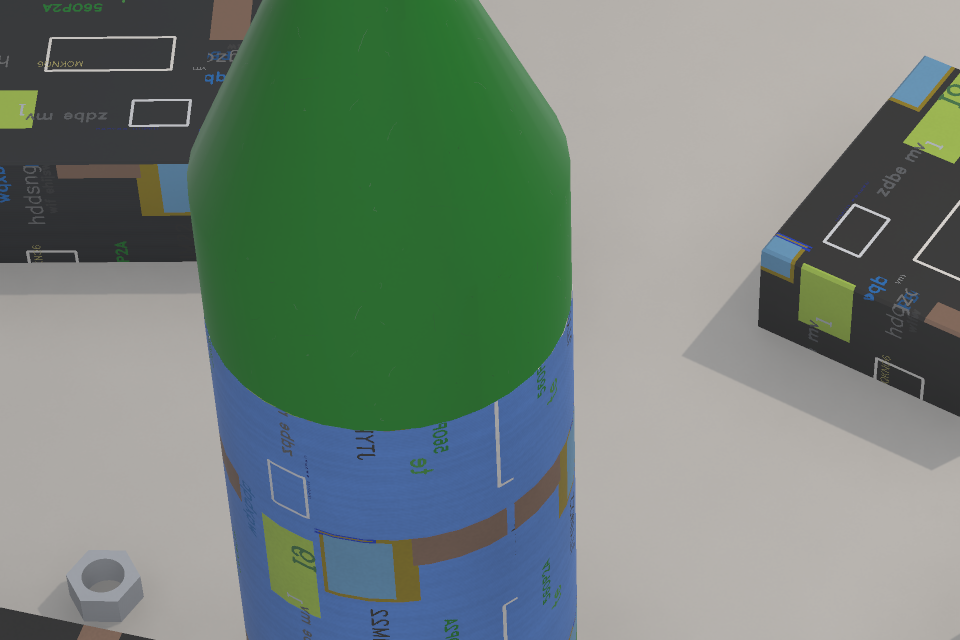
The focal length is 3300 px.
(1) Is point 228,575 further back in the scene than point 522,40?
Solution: no
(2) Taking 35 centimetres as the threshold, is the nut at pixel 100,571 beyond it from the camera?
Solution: yes
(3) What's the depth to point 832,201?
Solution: 86.3 centimetres
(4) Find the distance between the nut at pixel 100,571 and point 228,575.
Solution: 3.2 centimetres
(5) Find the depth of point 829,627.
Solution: 80.6 centimetres
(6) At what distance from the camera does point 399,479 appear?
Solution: 66.5 centimetres
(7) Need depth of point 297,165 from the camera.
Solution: 62.0 centimetres
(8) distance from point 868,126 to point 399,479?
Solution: 26.2 centimetres
